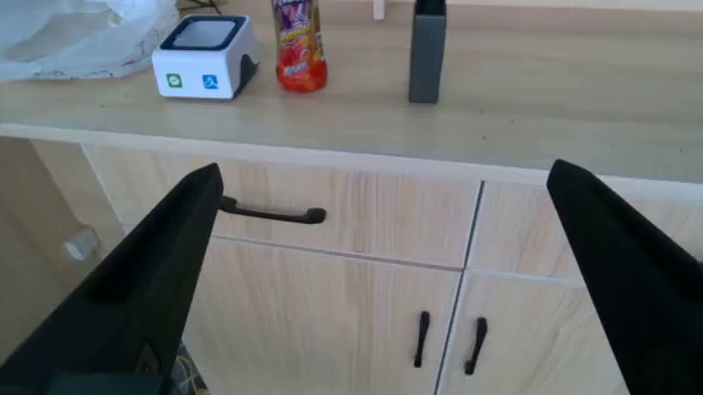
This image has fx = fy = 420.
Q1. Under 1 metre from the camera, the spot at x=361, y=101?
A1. Yes

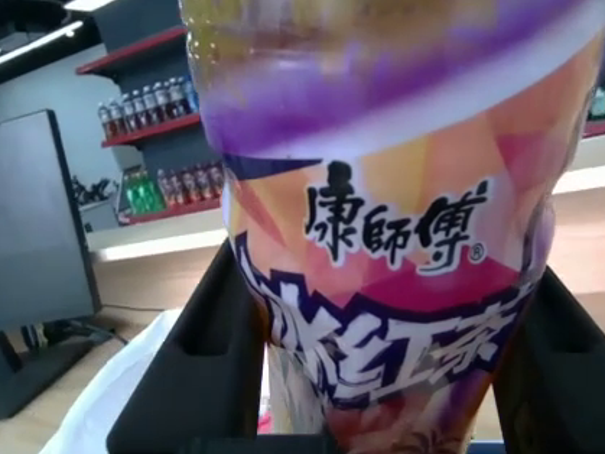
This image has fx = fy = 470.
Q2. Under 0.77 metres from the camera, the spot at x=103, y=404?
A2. Yes

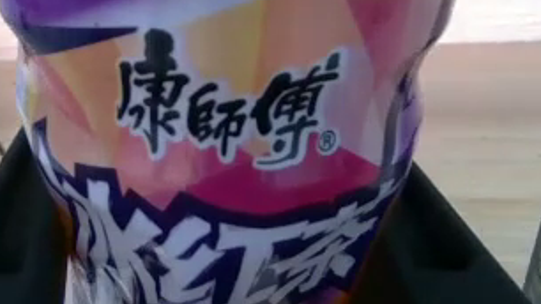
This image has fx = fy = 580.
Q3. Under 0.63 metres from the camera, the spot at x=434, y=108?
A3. Yes

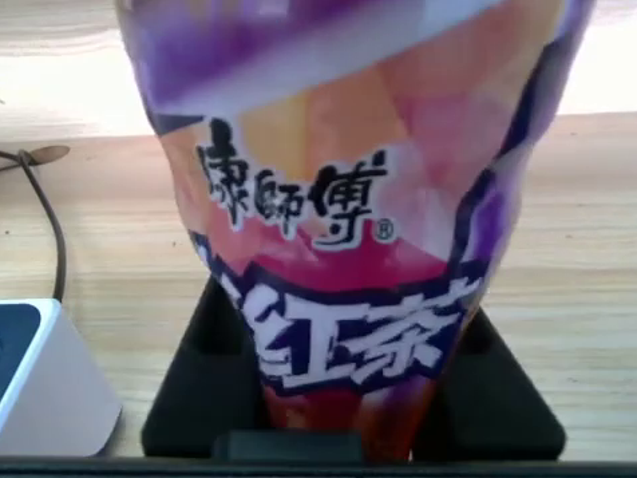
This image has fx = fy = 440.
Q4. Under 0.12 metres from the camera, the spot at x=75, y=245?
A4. No

